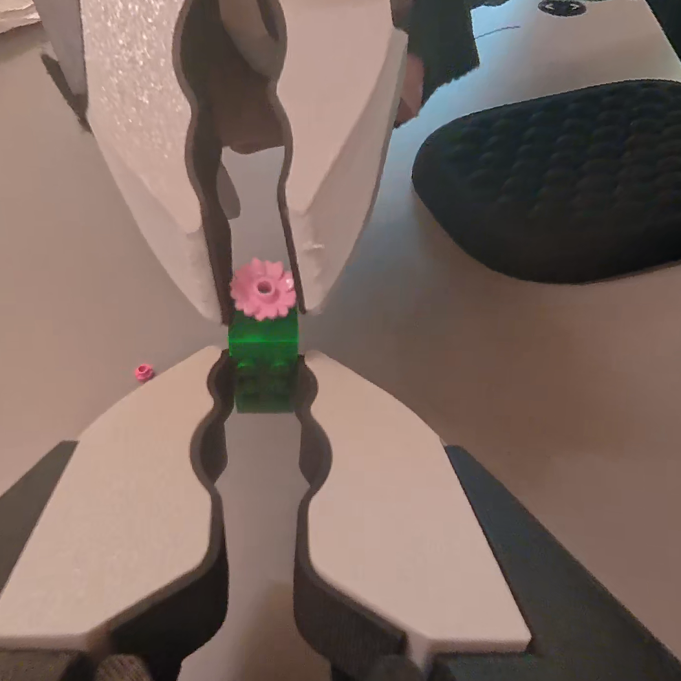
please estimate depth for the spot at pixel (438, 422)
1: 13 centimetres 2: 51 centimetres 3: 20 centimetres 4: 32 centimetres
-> 3
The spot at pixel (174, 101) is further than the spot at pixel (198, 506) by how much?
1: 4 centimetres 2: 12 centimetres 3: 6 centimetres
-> 1
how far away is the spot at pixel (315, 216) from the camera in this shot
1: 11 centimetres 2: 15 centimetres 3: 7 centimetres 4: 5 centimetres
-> 1
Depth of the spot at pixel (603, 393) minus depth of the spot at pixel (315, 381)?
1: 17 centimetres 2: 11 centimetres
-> 2
